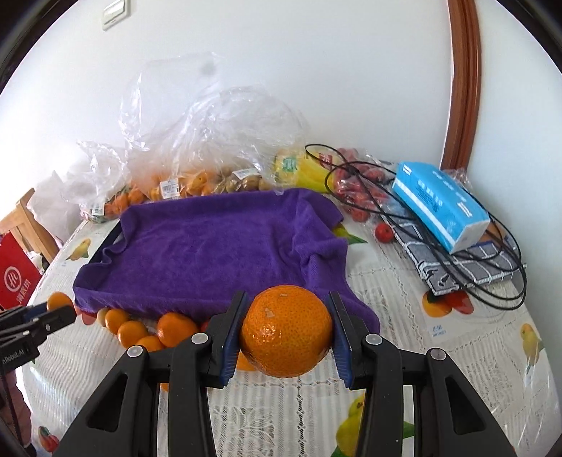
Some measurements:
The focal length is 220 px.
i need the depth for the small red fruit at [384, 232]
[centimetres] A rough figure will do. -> Depth: 28cm.
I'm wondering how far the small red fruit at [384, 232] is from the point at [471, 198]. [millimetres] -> The distance is about 157mm.
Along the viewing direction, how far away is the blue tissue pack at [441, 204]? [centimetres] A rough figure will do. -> I'd say 24cm.
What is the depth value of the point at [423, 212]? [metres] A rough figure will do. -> Around 0.28m.
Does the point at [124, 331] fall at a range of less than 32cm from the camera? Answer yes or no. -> Yes
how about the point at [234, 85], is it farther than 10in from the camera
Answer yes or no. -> Yes
